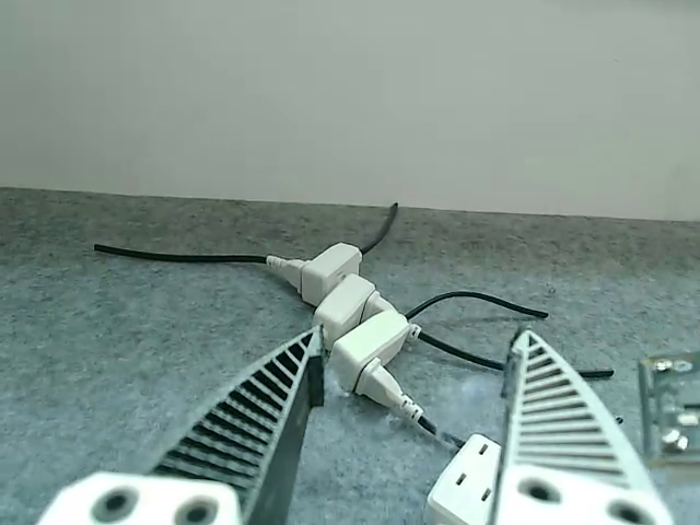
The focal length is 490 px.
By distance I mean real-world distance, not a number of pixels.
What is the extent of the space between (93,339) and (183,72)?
0.748 feet

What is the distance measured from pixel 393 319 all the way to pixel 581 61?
308mm

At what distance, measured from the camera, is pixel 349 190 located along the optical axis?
474 millimetres

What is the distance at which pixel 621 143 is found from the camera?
481 mm

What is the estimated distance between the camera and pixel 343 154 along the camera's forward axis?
1.489 ft

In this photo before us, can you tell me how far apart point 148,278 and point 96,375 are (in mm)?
93

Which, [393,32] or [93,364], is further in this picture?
[393,32]

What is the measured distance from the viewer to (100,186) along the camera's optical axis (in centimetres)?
44.3

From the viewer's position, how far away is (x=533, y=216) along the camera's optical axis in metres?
0.505

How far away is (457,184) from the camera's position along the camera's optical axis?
0.484m

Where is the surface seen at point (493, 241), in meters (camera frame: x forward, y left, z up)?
(0.452, -0.132, 0.020)

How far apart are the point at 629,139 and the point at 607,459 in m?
0.479

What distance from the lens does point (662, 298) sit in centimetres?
40.3

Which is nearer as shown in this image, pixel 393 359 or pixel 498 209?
pixel 393 359

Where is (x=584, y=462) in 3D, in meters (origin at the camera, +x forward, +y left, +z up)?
(0.087, -0.041, -0.035)

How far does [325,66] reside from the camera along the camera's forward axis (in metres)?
0.412

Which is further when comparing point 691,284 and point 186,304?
point 691,284

